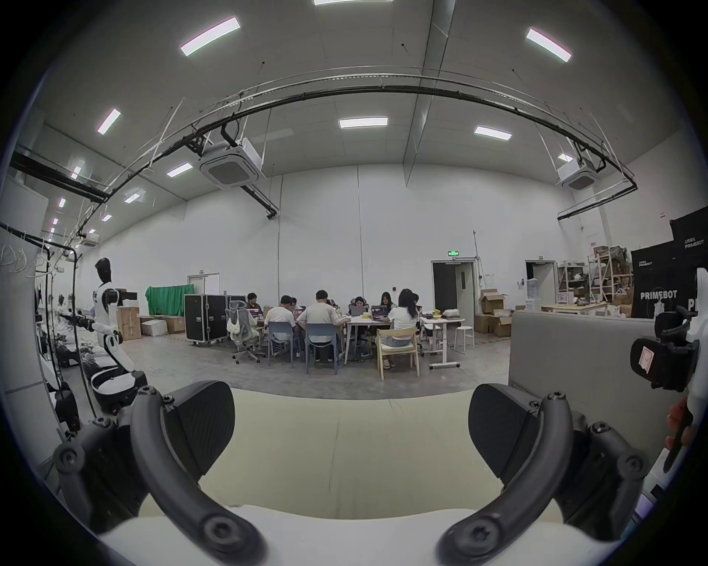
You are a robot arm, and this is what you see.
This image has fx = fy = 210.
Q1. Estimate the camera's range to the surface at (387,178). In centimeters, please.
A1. Approximately 621.8 cm.

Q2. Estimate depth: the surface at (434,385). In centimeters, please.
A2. About 231.8 cm.

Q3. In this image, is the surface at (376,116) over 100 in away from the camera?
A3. Yes

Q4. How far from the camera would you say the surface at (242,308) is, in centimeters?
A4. 335.8 cm.

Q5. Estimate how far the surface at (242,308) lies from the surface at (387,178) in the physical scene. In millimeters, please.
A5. Around 5703 mm, point to point.

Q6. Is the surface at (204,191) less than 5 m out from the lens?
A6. No

